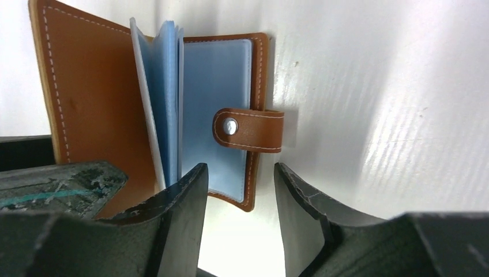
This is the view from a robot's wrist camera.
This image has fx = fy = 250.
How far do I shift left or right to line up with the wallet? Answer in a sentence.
It's 4.2 centimeters left.
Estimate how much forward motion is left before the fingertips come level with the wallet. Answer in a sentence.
It's 1.1 centimeters.
